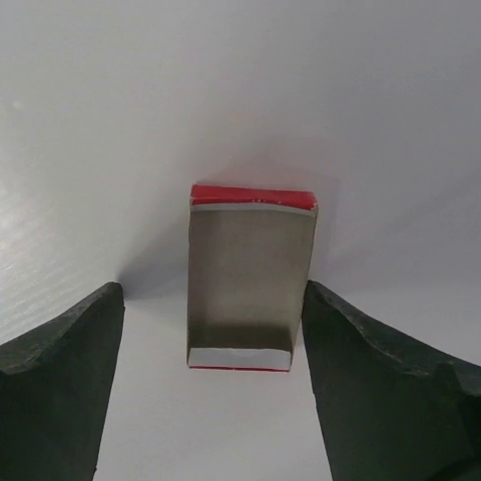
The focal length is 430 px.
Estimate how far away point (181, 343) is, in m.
0.163
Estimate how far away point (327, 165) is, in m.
0.129
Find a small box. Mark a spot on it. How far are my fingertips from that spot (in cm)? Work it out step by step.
Where the fingertips would meet: at (210, 290), depth ≈ 14.9 cm
Small box: at (252, 224), depth ≈ 12.7 cm
Ahead = object depth - fingertip depth = 12.7 - 14.9 = -2.2 cm
Right of the fingertips ≈ 1.2 cm
Down from the fingertips ≈ -2.2 cm
Total distance = sqrt(ahead^2 + right^2 + down^2) = sqrt((-2.2)^2 + 1.2^2 + (-2.2)^2) = 3.3 cm
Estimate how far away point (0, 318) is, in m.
0.155
